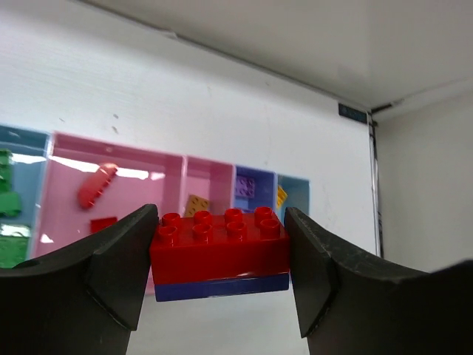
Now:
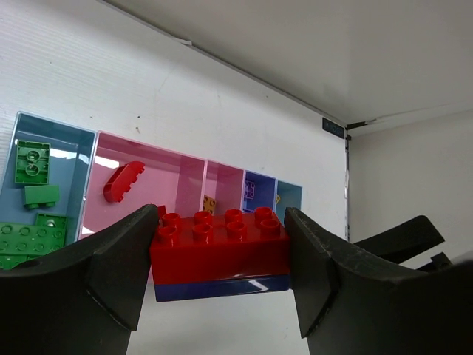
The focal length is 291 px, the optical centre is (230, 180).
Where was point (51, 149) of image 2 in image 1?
[15, 155]
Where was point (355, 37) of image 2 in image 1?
[355, 0]
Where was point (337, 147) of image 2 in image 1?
[359, 135]
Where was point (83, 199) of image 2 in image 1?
[39, 207]
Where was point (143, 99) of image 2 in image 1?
[120, 97]
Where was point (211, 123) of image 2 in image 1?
[200, 117]
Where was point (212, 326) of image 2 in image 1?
[212, 341]
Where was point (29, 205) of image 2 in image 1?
out of view
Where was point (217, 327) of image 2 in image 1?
[218, 341]
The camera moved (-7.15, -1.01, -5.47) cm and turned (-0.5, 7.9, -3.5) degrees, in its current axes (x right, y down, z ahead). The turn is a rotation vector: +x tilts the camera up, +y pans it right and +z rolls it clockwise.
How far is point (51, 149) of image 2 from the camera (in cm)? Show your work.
In image 1: (15, 155)
Lens distortion: small
With the camera's turn undone = (15, 155) rotated by (0.5, -7.9, 3.5) degrees = (-52, 133)
Shift in x = -52 - 51 = -103 px
Pixels from centre = -52 - 230 = -282 px
Depth = (focal length · move right - pixels from centre · move ahead) / shift = (291 · (-7.15) - (-282) · (-5.47)) / (-103) = (-2080.65 - 1542.54) / (-103) = -3623.19 / (-103) = 35.2 cm
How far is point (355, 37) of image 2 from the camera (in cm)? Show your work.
In image 1: (355, 0)
Lens distortion: small
With the camera's turn undone = (355, 0) rotated by (0.5, -7.9, 3.5) degrees = (321, 12)
Shift in x = 321 - 355 = -34 px
Pixels from centre = 321 - 230 = 91 px
Depth = (focal length · move right - pixels from centre · move ahead) / shift = (291 · (-7.15) - 91 · (-5.47)) / (-34) = (-2080.65 - (-497.77)) / (-34) = -1582.88 / (-34) = 46.6 cm
